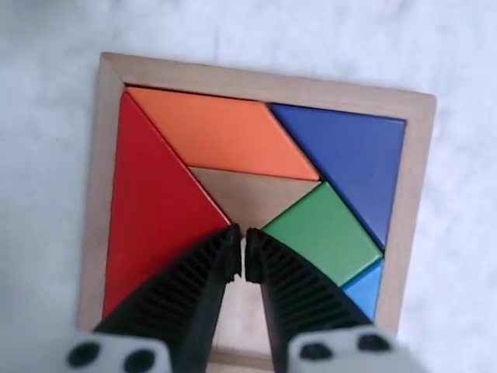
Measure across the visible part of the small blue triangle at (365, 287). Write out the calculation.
Actual size ≈ 1.3 cm
Edges: (344, 284), (378, 290)
Size in pixels = √((378 - 344)² + (290 - 284)²) = 35 px
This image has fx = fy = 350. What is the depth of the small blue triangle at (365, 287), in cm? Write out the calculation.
Distance = focal length · actual size / size in pixels = 350 · 1.3 / 35 = 13.0 cm
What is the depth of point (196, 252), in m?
0.112
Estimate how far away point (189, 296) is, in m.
0.093
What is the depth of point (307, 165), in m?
0.125
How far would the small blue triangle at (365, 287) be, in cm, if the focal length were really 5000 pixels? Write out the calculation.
Distance = focal length · actual size / size in pixels = 5000 · 1.3 / 35 = 185.7 cm
